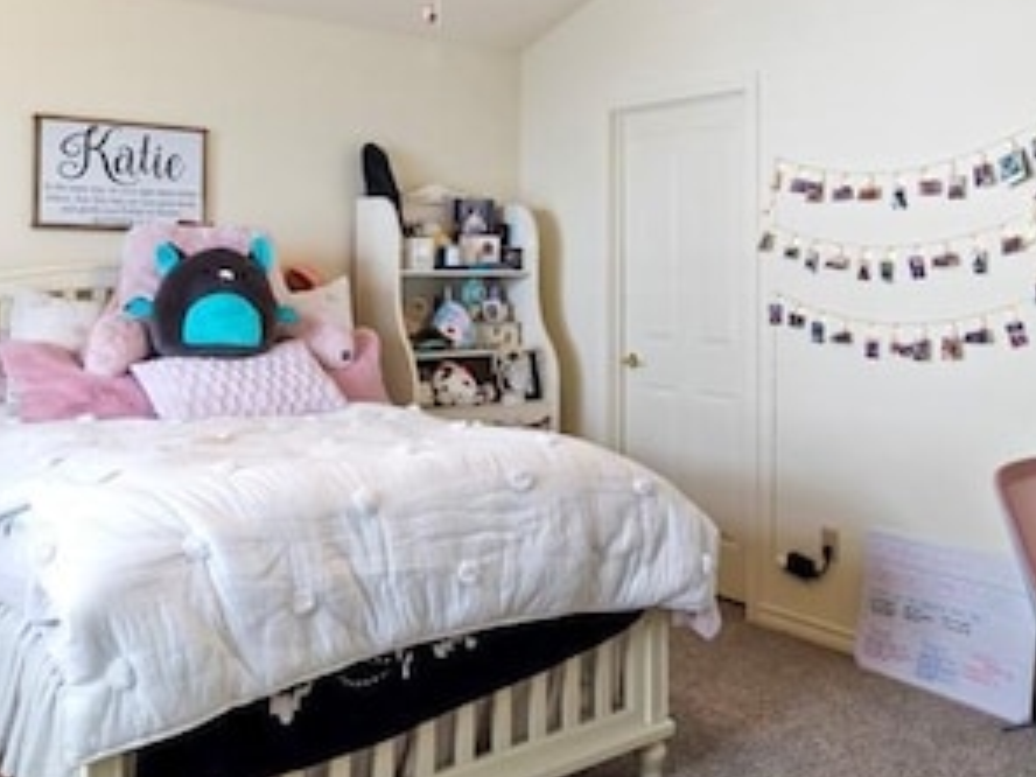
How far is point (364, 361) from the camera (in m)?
3.65
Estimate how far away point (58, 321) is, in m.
3.38
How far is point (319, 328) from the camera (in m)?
3.71
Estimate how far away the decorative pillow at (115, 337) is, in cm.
324.4
